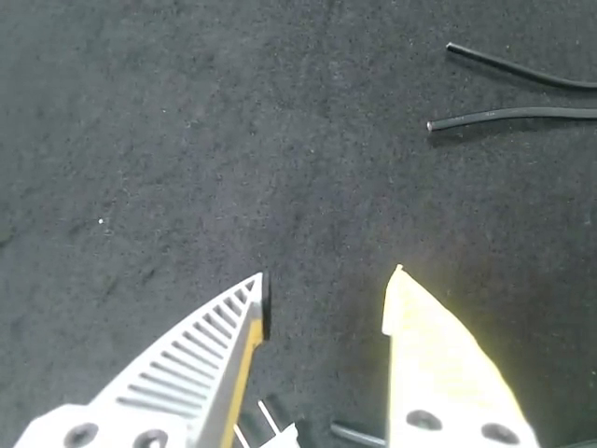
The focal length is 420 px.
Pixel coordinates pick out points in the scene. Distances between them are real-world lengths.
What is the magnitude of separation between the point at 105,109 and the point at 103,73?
0.84 inches

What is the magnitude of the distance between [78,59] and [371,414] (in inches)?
8.69

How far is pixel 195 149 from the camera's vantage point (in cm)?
20.5

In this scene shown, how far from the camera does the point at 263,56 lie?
8.57 inches

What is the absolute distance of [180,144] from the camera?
20.6cm

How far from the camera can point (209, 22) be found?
225 mm

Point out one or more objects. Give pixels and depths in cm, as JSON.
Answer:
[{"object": "white two-prong plug", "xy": [272, 425], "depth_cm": 16.9}]

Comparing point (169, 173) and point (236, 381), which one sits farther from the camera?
point (169, 173)

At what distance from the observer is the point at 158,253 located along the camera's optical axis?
0.191 m

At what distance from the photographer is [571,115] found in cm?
20.2

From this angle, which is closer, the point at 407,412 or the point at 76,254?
the point at 407,412

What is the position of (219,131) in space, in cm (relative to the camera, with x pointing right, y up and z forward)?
(-3.3, 4.3, 20.7)

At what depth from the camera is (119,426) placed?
0.074m

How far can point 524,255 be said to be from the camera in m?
0.185

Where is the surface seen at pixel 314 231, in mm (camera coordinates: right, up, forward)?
(12, -5, 191)

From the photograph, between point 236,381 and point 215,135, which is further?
point 215,135

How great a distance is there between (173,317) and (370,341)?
8.4cm
